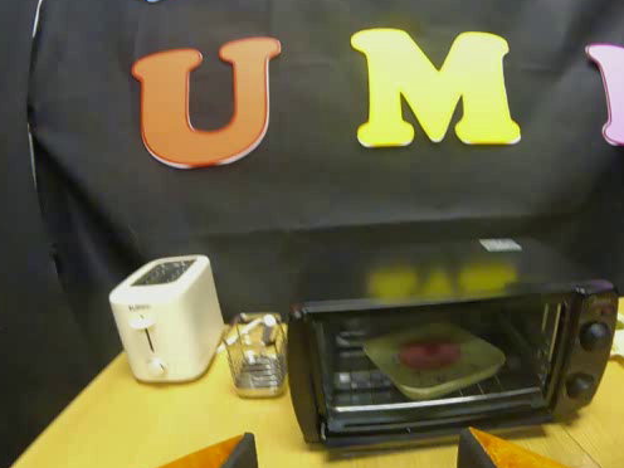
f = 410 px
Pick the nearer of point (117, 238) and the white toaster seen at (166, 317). I'd say the white toaster seen at (166, 317).
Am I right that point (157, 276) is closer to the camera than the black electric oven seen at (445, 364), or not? no
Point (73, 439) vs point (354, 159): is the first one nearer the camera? yes
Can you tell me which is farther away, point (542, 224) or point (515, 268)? Point (542, 224) is further.
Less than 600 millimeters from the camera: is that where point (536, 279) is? yes
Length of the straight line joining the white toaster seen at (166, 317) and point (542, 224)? Just about 699 millimeters.
